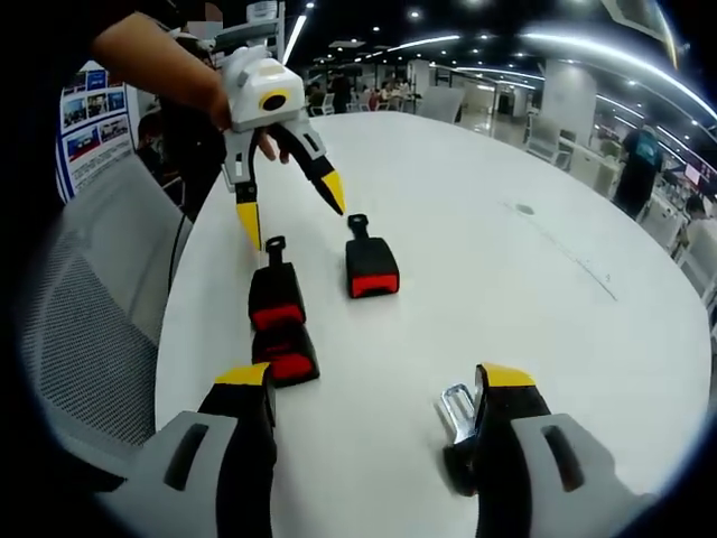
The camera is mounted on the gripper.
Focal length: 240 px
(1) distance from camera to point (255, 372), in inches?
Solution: 3.2 in
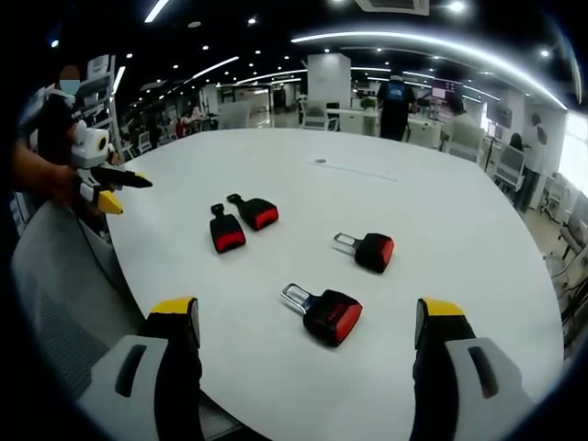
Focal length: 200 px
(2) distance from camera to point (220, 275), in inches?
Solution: 9.8 in
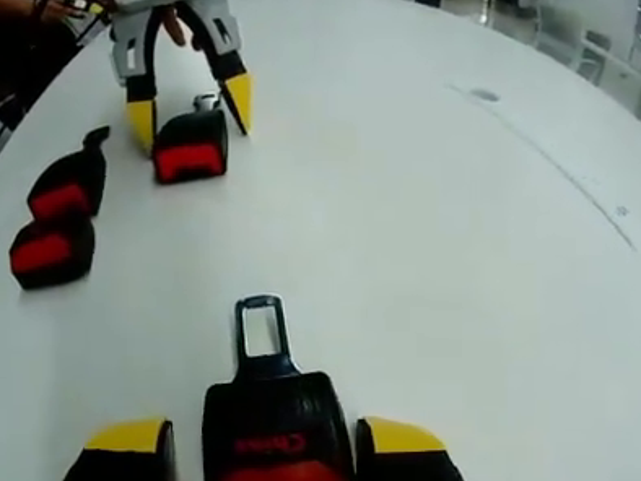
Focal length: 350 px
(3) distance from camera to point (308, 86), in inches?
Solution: 13.9 in
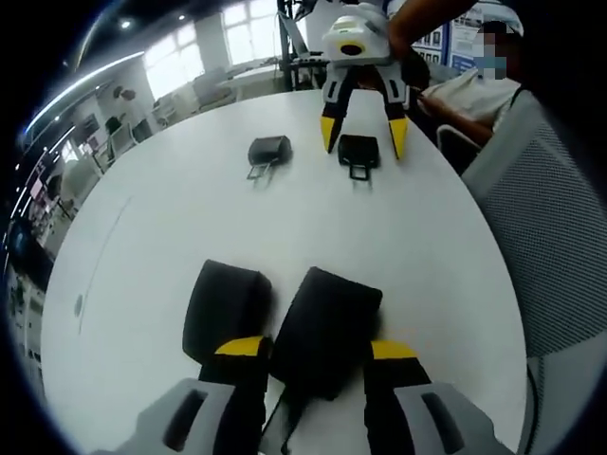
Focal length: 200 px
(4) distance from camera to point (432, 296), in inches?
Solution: 5.2 in
